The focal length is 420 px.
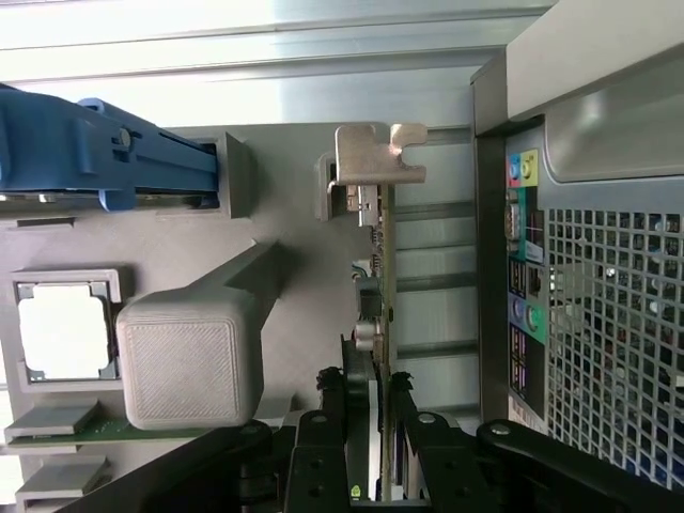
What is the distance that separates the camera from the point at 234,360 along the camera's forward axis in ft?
0.291

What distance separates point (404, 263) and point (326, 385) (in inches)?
4.41

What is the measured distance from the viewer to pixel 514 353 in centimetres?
21.7

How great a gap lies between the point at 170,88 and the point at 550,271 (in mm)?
206

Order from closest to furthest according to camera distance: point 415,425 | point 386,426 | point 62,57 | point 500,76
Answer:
1. point 415,425
2. point 386,426
3. point 500,76
4. point 62,57

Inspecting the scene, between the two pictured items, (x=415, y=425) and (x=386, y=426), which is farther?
(x=386, y=426)

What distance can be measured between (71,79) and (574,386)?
0.917ft

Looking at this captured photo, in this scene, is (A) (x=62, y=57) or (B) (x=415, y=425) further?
(A) (x=62, y=57)

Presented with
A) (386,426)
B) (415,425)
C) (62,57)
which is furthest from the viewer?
(62,57)

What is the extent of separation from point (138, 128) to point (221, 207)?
0.076m

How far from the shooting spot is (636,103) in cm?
14.1

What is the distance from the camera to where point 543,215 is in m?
0.179

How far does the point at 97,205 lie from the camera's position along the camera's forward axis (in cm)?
9.7

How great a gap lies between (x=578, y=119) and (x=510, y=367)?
0.128 metres

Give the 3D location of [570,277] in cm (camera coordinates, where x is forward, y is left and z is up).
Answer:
(16.3, -8.9, -0.6)

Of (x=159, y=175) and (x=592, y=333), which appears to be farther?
(x=592, y=333)

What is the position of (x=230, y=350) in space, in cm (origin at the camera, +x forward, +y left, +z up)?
(8.8, 2.3, -1.8)

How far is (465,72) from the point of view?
22.0 centimetres

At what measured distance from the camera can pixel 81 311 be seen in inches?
8.35

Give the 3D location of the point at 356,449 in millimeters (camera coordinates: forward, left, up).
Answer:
(135, -5, -61)

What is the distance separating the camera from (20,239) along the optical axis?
0.724ft

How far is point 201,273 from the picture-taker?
8.98 inches
